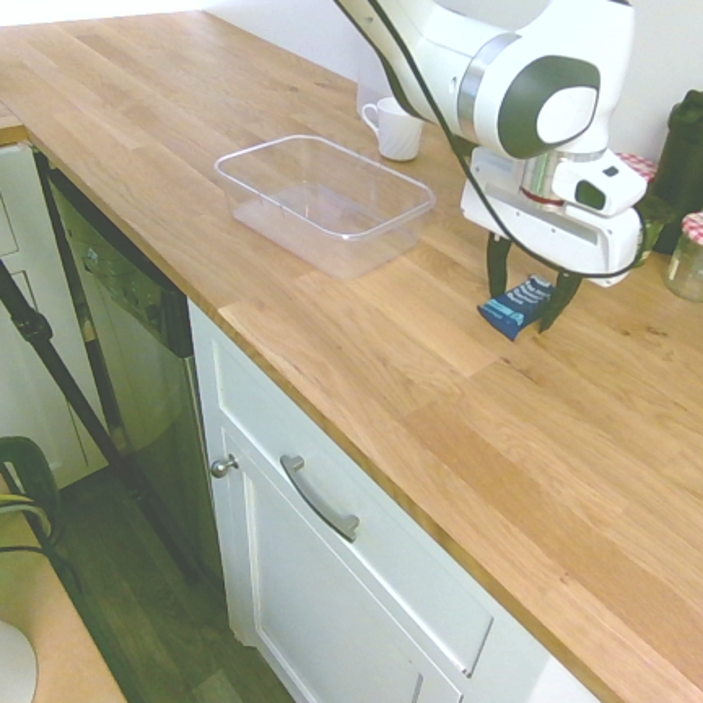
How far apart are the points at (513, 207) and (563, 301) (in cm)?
11.4
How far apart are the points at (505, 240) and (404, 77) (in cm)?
22.7
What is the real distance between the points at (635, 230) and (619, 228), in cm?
2.9
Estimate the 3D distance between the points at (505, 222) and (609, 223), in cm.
12.8
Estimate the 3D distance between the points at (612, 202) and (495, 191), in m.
0.146
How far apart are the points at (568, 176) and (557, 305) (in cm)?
15.5
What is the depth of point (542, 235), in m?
0.655
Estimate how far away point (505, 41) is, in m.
0.502
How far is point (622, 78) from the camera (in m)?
0.554
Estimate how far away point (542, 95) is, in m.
0.484
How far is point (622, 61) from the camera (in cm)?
54.1
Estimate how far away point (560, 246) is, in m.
0.644
